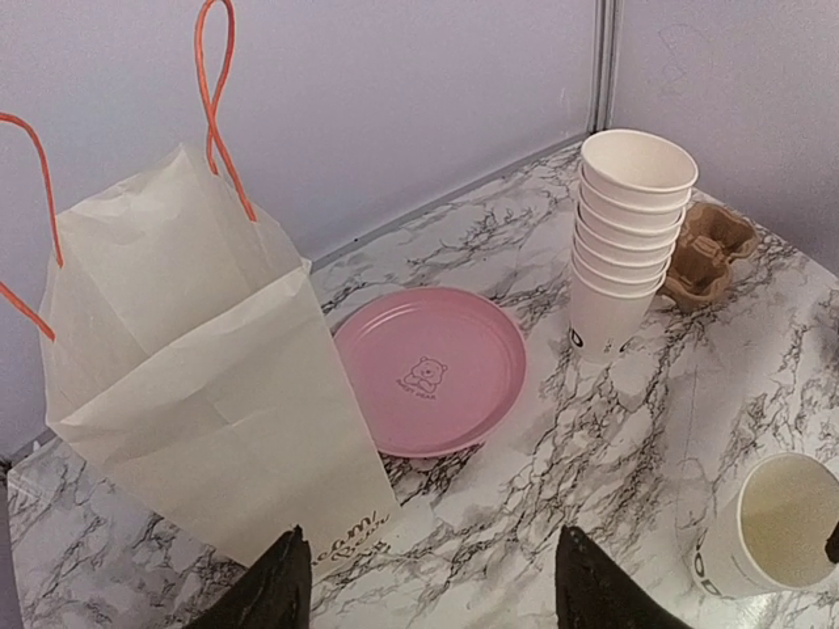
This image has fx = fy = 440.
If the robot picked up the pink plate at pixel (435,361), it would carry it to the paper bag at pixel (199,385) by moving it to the left in the frame.
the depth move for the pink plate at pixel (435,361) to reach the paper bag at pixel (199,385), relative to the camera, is closer
